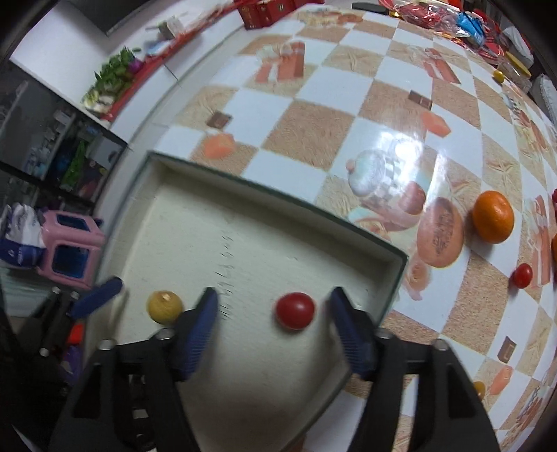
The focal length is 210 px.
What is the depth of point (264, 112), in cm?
17.5
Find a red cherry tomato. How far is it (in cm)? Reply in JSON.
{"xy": [295, 310], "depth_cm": 11.2}
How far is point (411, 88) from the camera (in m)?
0.143
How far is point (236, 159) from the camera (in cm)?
17.1
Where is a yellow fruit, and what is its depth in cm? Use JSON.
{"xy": [164, 307], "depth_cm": 13.3}
